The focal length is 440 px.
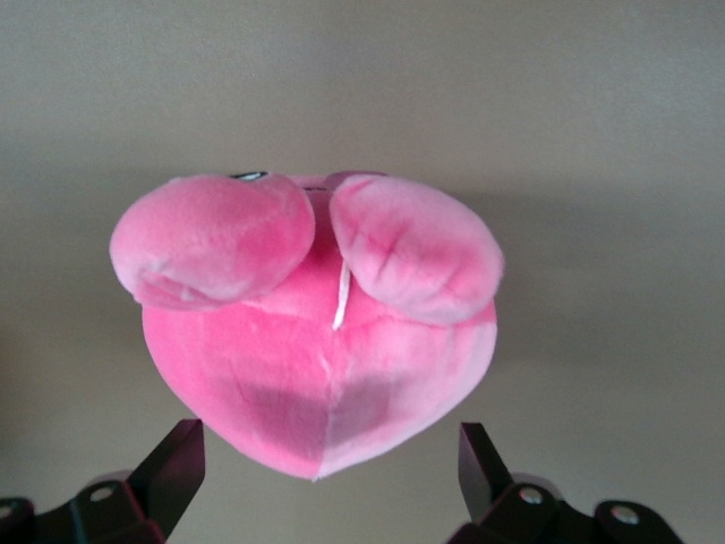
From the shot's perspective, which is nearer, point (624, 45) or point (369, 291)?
point (369, 291)

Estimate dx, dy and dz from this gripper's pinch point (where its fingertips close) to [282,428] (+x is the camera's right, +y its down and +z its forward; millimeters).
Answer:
(-22, 2, 11)

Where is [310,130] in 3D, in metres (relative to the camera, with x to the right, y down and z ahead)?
(-0.034, -0.088, 0.270)

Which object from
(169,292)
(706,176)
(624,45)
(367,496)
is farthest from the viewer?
(367,496)

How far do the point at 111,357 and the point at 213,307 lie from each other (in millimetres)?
255

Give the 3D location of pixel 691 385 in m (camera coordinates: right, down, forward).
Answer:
(0.244, 0.084, 0.325)

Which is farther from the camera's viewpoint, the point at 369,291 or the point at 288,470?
the point at 288,470

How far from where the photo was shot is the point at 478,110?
0.866 ft

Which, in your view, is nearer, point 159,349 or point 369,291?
point 369,291

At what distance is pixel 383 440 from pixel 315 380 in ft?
0.154

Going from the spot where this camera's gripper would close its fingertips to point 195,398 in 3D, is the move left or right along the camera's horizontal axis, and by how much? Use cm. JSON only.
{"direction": "left", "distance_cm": 6.0}

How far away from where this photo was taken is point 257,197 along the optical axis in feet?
0.388

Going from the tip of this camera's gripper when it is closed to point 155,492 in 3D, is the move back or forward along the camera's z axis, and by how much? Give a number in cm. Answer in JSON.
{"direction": "back", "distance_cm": 4.8}

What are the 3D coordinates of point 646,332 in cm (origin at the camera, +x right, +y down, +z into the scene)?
(20.1, 4.2, 31.1)

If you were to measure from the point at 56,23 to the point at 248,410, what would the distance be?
0.830 feet

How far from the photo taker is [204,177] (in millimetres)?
116

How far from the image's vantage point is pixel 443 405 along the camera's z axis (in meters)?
0.190

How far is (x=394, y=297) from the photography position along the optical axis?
0.124m

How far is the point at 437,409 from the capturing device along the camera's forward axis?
19.0 cm

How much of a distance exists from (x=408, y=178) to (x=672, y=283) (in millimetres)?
197

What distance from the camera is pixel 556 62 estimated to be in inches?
10.02

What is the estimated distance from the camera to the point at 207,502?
0.372 meters

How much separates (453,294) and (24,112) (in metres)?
0.299

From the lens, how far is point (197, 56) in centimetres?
25.7

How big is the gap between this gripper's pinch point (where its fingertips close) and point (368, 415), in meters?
0.016

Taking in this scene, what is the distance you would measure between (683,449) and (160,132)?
44.9 cm

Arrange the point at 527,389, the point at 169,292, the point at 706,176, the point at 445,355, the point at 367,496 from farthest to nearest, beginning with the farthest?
1. the point at 367,496
2. the point at 527,389
3. the point at 706,176
4. the point at 445,355
5. the point at 169,292
